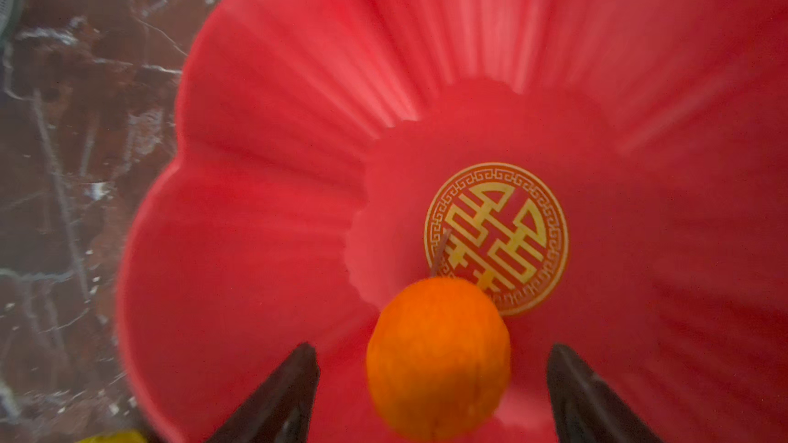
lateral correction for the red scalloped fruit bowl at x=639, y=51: Right 3.2 inches.
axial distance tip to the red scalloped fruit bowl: 2.5 inches.
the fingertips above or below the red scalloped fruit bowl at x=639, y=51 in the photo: Below.
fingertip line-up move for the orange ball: Right 0.1 inches, up 0.4 inches.
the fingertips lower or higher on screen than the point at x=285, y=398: Higher.
